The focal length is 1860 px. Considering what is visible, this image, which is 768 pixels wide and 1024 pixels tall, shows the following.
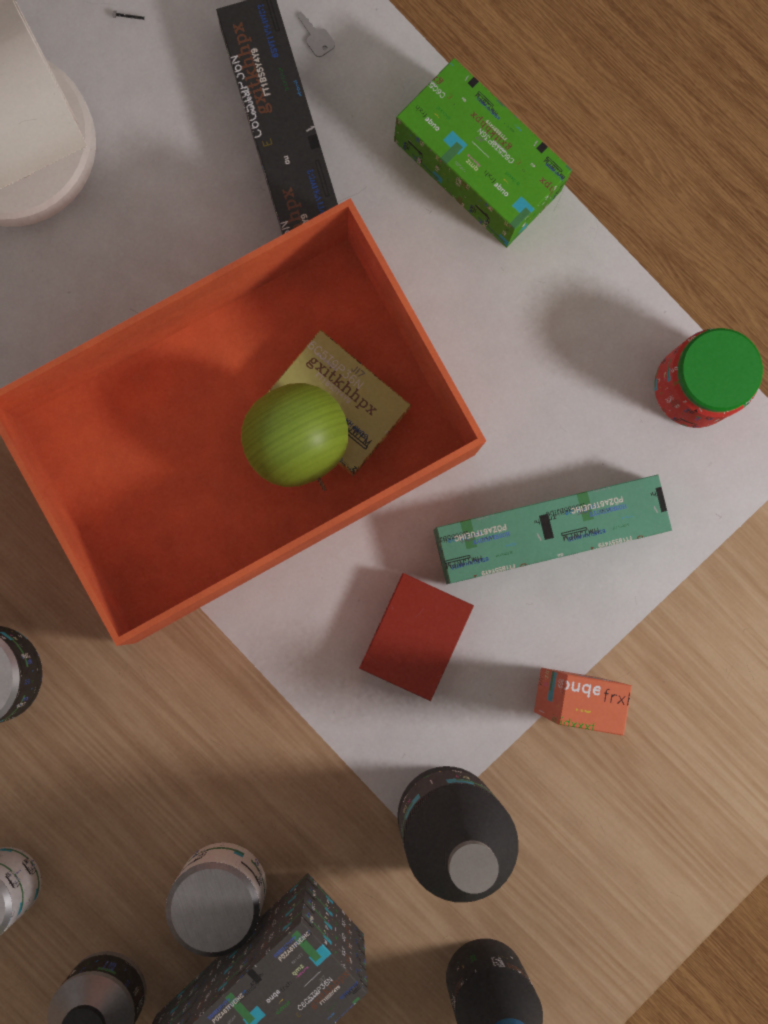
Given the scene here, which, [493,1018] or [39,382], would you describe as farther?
[39,382]

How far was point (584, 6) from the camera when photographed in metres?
2.367

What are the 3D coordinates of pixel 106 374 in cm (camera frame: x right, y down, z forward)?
(-21.5, -10.6, 144.4)

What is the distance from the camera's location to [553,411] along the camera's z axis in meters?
1.452

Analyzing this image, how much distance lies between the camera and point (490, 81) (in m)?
2.359

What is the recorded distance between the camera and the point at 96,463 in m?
1.440

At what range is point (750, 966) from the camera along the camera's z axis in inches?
90.73

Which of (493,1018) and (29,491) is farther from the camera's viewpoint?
(29,491)

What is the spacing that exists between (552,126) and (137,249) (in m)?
1.031

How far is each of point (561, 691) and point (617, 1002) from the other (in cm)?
29.5

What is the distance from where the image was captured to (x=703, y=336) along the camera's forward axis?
135.2 cm

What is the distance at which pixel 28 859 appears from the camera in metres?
1.407

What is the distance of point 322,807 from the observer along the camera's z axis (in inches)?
56.37

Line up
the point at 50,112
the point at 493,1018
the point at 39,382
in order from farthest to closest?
the point at 39,382, the point at 493,1018, the point at 50,112

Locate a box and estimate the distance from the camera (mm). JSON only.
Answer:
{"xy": [480, 152], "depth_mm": 1389}

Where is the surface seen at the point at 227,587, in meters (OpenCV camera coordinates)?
(-0.114, 0.055, 1.363)

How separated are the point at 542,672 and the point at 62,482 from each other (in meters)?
0.397

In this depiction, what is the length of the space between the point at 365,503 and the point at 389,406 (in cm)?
12.2
